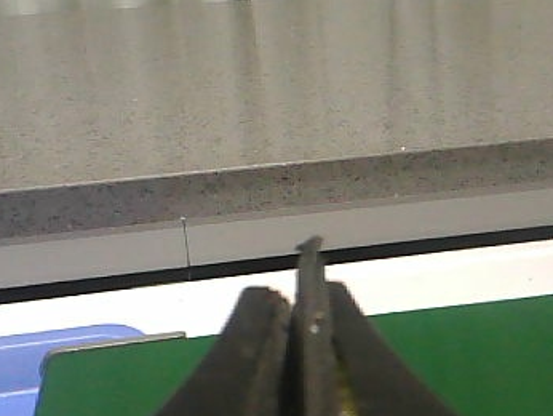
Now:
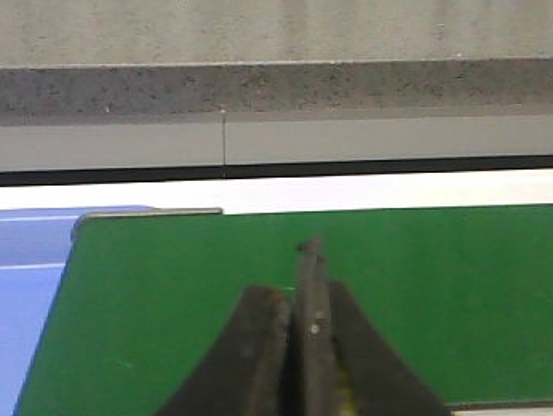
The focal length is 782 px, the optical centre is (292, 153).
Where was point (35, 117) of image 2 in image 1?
[0, 239]
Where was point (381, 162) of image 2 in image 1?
[338, 252]
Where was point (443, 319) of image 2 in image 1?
out of view
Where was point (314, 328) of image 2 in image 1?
on the gripper
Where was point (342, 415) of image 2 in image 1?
on the gripper
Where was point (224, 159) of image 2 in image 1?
[187, 262]
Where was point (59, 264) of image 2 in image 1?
[31, 391]
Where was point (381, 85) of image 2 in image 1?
[332, 182]
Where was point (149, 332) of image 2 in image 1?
out of view
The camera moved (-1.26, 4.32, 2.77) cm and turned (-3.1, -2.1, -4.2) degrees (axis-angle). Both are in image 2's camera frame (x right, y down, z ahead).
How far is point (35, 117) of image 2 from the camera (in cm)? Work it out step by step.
Match in image 1: (0, 239)
Lens distortion: small
Corrected for the turn = (0, 239) rotated by (3.1, 2.1, 4.2) degrees = (29, 175)
Shift in y = 175 - 117 = 58 px
Pixels from centre = 175 - 153 = 22 px
Depth = (focal length * move down - pixels from centre * move ahead) / shift = (782 * 4.32 - 22 * 2.77) / 58 = (3378.24 - 60.94) / 58 = 3317.3 / 58 = 57.2 cm
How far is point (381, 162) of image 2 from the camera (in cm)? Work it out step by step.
Match in image 1: (338, 252)
Lens distortion: small
Corrected for the turn = (338, 252) rotated by (3.1, 2.1, 4.2) degrees = (361, 214)
Shift in y = 214 - 162 = 52 px
Pixels from centre = 214 - 153 = 61 px
Depth = (focal length * move down - pixels from centre * move ahead) / shift = (782 * 4.32 - 61 * 2.77) / 52 = (3378.24 - 168.97) / 52 = 3209.27 / 52 = 61.7 cm
